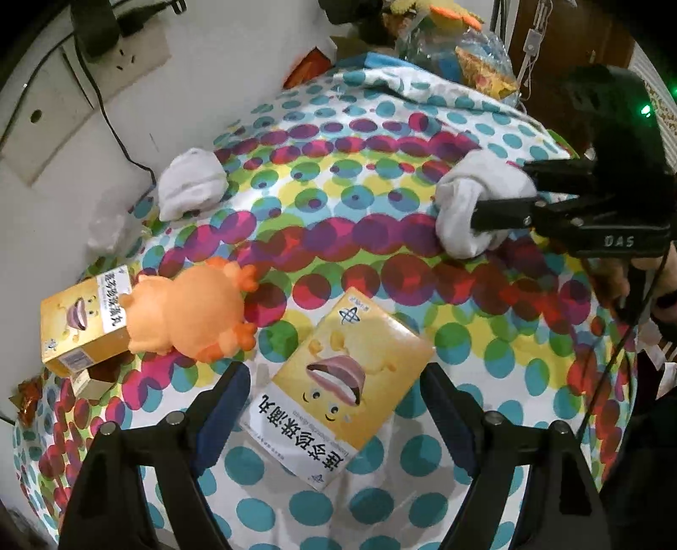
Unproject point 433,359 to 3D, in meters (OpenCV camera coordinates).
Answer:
(0.056, 0.039, 0.137)

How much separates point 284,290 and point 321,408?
0.258 feet

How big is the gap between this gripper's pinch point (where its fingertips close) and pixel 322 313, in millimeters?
31

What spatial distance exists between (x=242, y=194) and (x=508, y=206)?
0.191m

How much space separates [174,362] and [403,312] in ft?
0.490

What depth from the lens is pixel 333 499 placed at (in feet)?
0.359

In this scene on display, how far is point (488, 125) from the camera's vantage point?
223 millimetres

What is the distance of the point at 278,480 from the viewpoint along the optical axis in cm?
11.5

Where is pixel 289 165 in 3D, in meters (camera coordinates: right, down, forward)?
(-0.038, -0.107, 0.202)

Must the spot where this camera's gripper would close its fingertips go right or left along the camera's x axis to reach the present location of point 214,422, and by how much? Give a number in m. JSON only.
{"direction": "left", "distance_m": 0.041}

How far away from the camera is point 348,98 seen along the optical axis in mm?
247

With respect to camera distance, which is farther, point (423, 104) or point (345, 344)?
point (423, 104)

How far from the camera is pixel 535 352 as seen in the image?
0.131 meters

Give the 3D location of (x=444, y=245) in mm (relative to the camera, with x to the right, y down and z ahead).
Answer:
(69, -29, 152)

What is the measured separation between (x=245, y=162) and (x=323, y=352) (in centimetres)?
19.1

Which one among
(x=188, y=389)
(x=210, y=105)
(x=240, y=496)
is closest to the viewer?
(x=240, y=496)

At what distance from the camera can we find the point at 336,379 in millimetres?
108

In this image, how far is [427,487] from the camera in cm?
10.8

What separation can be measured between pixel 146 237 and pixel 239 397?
7.05 inches

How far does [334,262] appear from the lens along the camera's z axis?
0.537 ft

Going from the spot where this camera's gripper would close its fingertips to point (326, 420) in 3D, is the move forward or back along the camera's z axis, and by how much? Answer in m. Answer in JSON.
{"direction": "back", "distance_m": 0.028}

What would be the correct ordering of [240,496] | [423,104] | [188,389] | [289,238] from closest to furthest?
1. [240,496]
2. [188,389]
3. [289,238]
4. [423,104]

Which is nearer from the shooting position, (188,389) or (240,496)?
(240,496)

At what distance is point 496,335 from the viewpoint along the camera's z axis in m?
0.138

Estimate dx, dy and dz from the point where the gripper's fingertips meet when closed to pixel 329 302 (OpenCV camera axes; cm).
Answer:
(-0.2, -2.8, 2.3)

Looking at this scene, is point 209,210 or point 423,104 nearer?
point 209,210

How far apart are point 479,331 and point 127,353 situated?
245 mm
